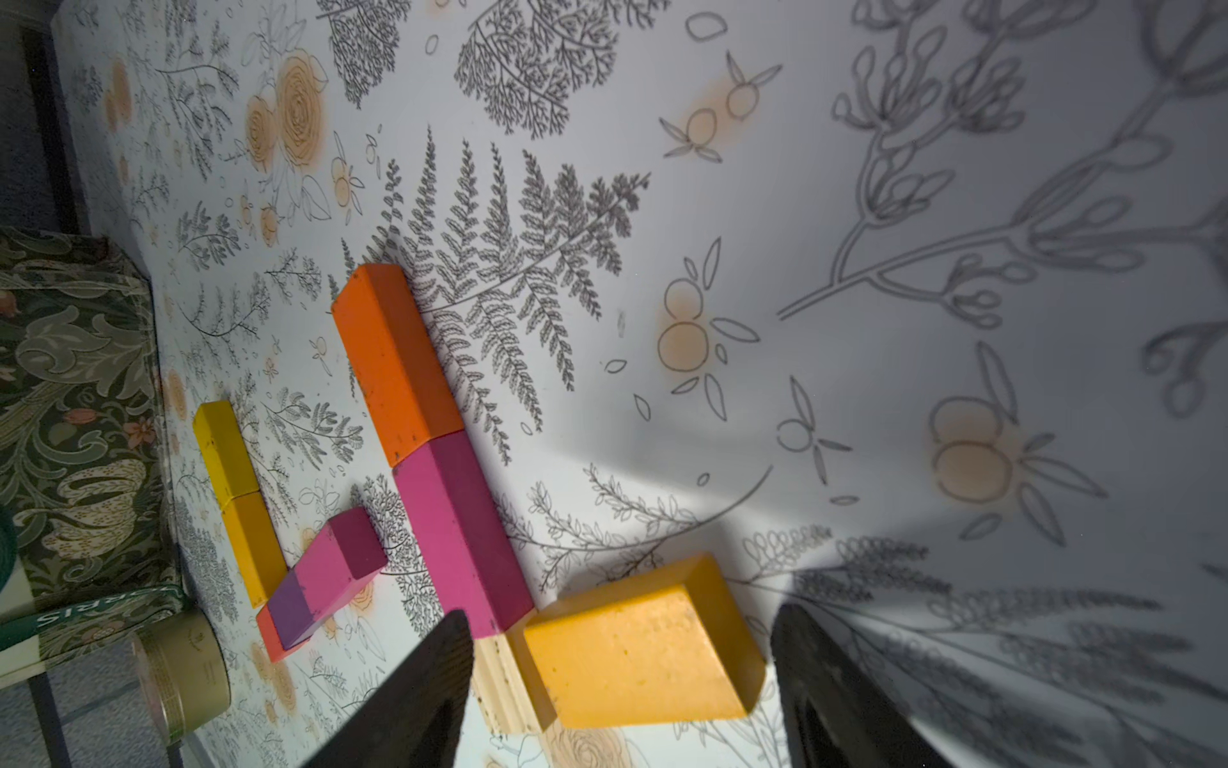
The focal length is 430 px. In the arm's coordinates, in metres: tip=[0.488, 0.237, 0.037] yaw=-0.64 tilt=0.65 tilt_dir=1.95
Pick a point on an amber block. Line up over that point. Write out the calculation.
Amber block: at (638, 651)
Spot straight below the gripper: (636, 616)
Gap right in the picture ≈ 0.001 m
Gap up in the picture ≈ -0.008 m
Picture right, in the arm's axes = (cos(yaw), sin(yaw)) = (cos(-0.64), sin(-0.64)) = (0.802, -0.597)
Picture up, in the arm's axes = (-sin(yaw), cos(yaw)) = (0.597, 0.802)
Move = gap right × picture right + gap up × picture up = 0.001 × (0.802, -0.597) + (-0.008) × (0.597, 0.802) = (-0.004, -0.007) m
Target = tip + move = (0.488, 0.237) + (-0.004, -0.007) = (0.484, 0.230) m
Distance to move = √((-0.004)² + (-0.007)²) = 0.008 m
Lined up to begin with (within 0.02 m)? 0.008 < 0.02, so yes
